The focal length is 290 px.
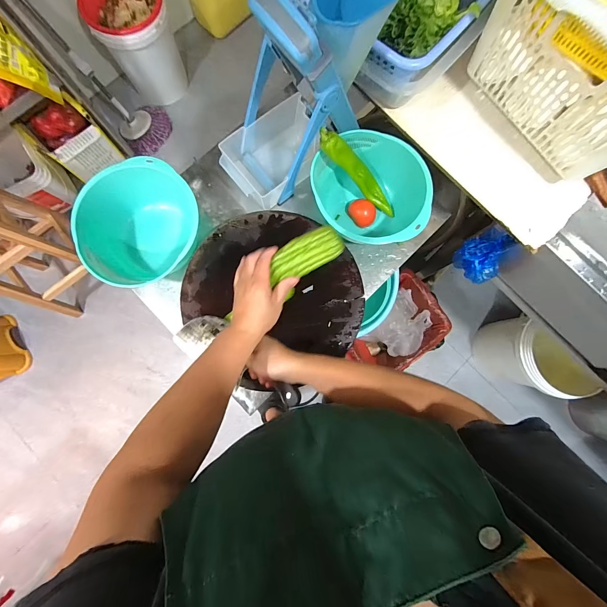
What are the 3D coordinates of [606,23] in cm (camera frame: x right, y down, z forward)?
(37.7, -34.9, 36.0)

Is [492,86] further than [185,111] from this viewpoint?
No

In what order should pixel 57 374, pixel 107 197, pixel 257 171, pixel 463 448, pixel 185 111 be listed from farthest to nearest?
1. pixel 185 111
2. pixel 57 374
3. pixel 257 171
4. pixel 107 197
5. pixel 463 448

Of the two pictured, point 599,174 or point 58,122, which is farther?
point 58,122

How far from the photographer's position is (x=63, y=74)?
2.966 feet

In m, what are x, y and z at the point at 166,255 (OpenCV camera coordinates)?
(-0.289, -0.101, 0.610)

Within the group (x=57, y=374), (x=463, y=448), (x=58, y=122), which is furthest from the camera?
(x=57, y=374)

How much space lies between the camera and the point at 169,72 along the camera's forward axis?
1284 millimetres

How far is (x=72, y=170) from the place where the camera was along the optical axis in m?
1.08

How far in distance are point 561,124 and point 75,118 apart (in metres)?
1.42

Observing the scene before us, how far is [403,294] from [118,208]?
80.1 cm

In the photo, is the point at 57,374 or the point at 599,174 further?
the point at 57,374

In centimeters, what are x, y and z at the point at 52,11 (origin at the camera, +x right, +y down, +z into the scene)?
(-90.0, -104.8, 103.9)

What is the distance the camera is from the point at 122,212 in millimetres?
561

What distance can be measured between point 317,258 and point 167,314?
1.127 feet

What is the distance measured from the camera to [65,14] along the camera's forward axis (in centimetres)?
107.6

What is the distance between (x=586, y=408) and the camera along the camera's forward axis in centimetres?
110.6

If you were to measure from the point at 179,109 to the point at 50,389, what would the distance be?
137.7 centimetres

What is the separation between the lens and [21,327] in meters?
1.22

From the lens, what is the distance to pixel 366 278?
61.4cm

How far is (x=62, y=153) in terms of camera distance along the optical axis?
3.382ft

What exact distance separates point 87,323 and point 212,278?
101.6 centimetres

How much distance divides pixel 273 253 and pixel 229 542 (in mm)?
339
